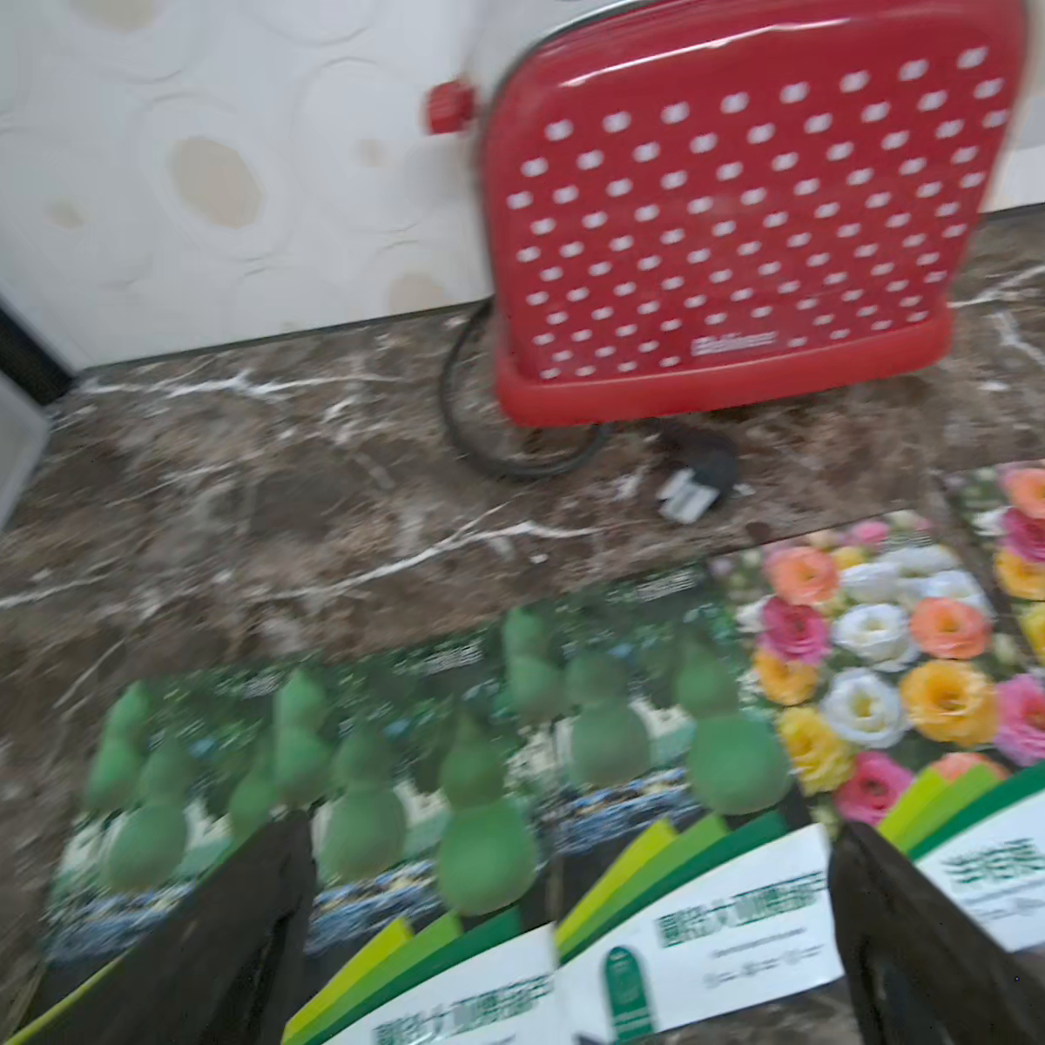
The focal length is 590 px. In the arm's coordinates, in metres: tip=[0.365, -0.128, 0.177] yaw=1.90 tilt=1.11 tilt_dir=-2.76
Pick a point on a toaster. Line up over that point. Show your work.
Toaster: pixel (737, 161)
Going straight down, the gripper lands at: (616, 930)
Error right in the image ≈ 0.075 m
Error up in the image ≈ 0.250 m
Image right, in the arm's axes = (cos(yaw), sin(yaw)) = (cos(1.90), sin(1.90)) = (-0.323, 0.946)
Image up, in the arm's axes = (-sin(yaw), cos(yaw)) = (-0.946, -0.323)
Move = error right × image right + error up × image up = 0.075 × (-0.323, 0.946) + 0.250 × (-0.946, -0.323) = (-0.261, -0.010) m
New position = tip + move = (0.365, -0.128) + (-0.261, -0.010) = (0.104, -0.138) m
Distance to move = √((-0.261)² + (-0.010)²) = 0.261 m
Lined up before moving (within 0.02 m)? 0.261 ≥ 0.02, so no
